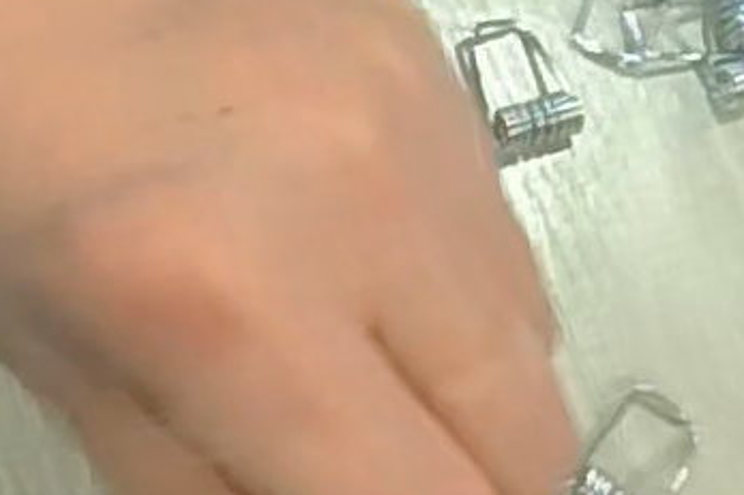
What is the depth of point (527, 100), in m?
0.22
